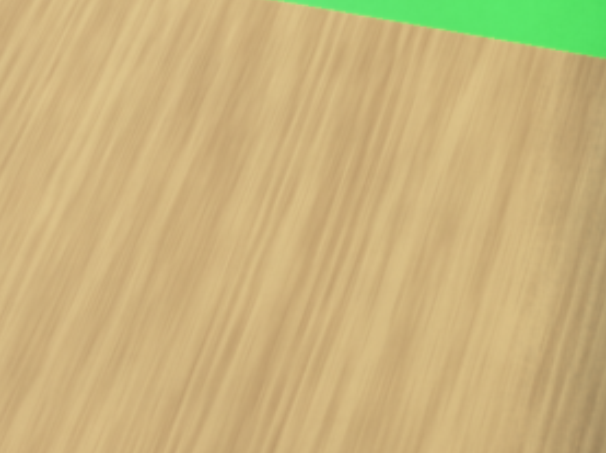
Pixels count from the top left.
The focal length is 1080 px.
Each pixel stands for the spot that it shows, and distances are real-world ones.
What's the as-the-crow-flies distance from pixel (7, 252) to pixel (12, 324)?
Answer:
Approximately 3.0 cm.
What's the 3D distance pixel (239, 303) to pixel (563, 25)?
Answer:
Approximately 16.0 cm.
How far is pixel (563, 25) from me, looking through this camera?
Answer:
Approximately 41.9 cm.
